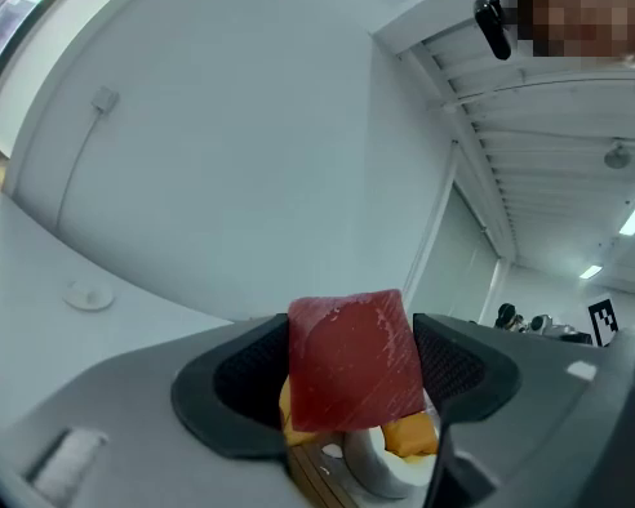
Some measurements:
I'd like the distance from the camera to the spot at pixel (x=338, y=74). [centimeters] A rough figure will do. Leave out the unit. 68
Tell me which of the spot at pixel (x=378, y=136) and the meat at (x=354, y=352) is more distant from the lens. spot at pixel (x=378, y=136)
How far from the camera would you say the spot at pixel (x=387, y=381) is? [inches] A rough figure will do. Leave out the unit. 3
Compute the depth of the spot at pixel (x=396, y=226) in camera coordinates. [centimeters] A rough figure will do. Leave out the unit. 113
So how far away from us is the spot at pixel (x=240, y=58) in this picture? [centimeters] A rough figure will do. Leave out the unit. 51
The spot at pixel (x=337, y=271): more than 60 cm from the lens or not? yes
